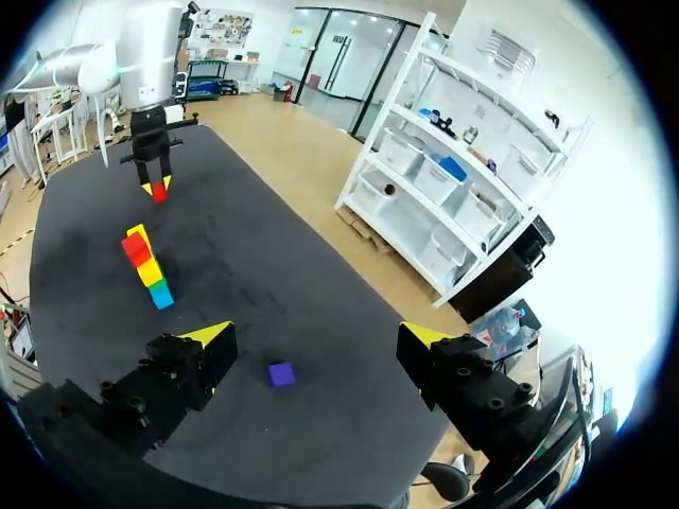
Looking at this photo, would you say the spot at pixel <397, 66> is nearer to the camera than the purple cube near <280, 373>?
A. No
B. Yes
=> A
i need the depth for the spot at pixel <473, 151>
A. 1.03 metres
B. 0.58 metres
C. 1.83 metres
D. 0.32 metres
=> A
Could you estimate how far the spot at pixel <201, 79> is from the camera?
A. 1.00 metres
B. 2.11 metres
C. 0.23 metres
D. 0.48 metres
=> B
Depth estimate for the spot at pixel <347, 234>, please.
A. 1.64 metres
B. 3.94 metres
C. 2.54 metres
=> A
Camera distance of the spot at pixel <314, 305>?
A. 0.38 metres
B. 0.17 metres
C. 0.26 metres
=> A
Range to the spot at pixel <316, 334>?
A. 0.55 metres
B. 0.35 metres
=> B
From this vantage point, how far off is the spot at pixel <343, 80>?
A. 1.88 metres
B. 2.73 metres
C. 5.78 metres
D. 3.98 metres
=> B
